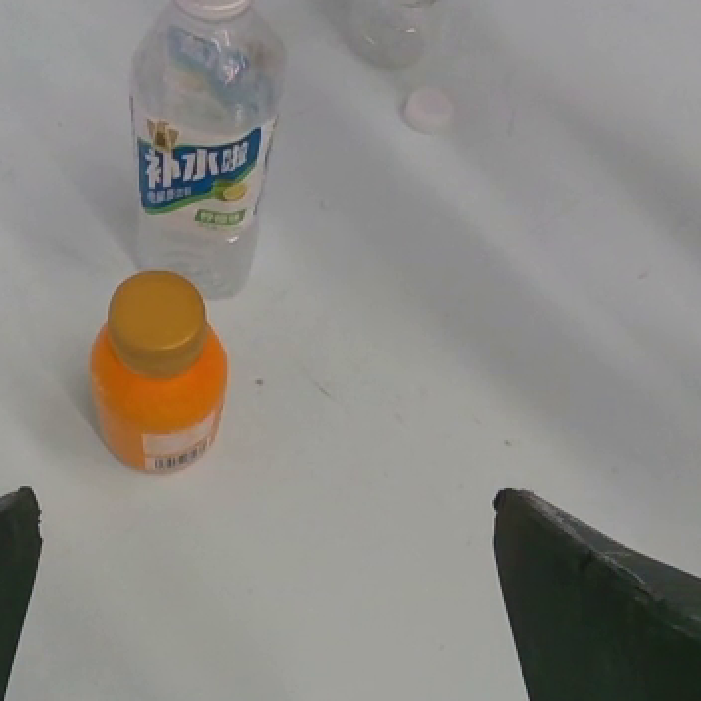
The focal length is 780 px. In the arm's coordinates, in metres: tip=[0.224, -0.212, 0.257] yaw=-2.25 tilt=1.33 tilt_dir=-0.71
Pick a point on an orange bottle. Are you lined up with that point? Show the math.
Orange bottle: pixel (158, 361)
Where the gripper would land if lowered straight down: (210, 675)
Offset right in the image ~ -0.029 m
Offset up in the image ~ 0.109 m
Image right, in the arm's axes = (cos(yaw), sin(yaw)) = (cos(-2.25), sin(-2.25)) = (-0.628, -0.778)
Image up, in the arm's axes = (-sin(yaw), cos(yaw)) = (0.778, -0.628)
Move = offset right * image right + offset up * image up = -0.029 * (-0.628, -0.778) + 0.109 * (0.778, -0.628) = (0.103, -0.046) m
Goal = tip + move = (0.224, -0.212) + (0.103, -0.046) = (0.327, -0.258) m
Distance to move = sqrt(0.103**2 + (-0.046)**2) = 0.113 m
Lined up (within 0.02 m)? 0.113 >= 0.02, so no
